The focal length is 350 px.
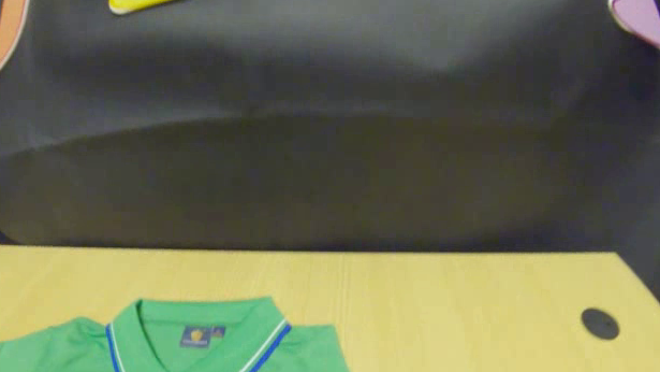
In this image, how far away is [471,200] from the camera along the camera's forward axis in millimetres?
369

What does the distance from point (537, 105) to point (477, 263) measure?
8.42 inches

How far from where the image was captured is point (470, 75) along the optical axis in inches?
11.92

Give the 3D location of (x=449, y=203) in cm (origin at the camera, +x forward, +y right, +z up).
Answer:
(37.0, 13.3, -1.8)

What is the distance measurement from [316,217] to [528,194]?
0.254m

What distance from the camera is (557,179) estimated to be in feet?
1.151

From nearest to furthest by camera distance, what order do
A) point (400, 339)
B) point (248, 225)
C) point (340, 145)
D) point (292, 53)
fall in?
point (400, 339) < point (292, 53) < point (340, 145) < point (248, 225)

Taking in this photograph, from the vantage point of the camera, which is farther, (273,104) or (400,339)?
(273,104)

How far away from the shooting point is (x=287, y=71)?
1.010ft

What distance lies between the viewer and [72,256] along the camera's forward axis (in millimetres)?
379

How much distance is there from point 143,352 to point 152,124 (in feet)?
0.842

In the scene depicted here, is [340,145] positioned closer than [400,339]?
No

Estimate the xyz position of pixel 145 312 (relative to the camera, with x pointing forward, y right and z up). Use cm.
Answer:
(28.1, -18.1, -13.4)

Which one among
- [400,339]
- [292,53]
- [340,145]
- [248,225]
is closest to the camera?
[400,339]

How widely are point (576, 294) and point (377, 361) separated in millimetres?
259

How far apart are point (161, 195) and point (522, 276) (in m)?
0.429

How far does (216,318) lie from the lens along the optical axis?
28.2 cm

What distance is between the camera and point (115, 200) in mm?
370

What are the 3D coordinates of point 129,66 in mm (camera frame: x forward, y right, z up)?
(307, -205, 160)

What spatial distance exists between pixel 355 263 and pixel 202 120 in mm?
236

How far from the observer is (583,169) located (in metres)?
0.343

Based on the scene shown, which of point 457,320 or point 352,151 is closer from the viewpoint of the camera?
point 457,320

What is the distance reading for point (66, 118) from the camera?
1.075 ft
